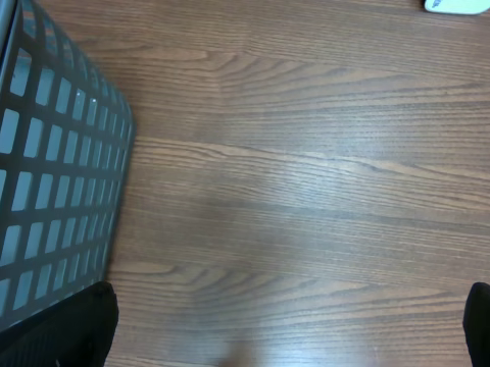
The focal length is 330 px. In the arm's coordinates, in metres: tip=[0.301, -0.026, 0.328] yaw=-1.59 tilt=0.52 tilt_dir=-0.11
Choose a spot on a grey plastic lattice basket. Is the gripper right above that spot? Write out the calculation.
Grey plastic lattice basket: at (46, 127)
Spot straight below the gripper: (269, 226)
Error right in the image ≈ -0.160 m
Error up in the image ≈ 0.080 m
Image right, in the arm's axes = (cos(yaw), sin(yaw)) = (cos(-1.59), sin(-1.59)) = (-0.019, -1.000)
Image up, in the arm's axes = (-sin(yaw), cos(yaw)) = (1.000, -0.019)
Move = error right × image right + error up × image up = -0.160 × (-0.019, -1.000) + 0.080 × (1.000, -0.019) = (0.083, 0.158) m
New position = tip + move = (0.301, -0.026) + (0.083, 0.158) = (0.384, 0.132) m
Length of the move = √(0.083² + 0.158²) = 0.178 m
Lined up (within 0.02 m)? 0.178 ≥ 0.02, so no
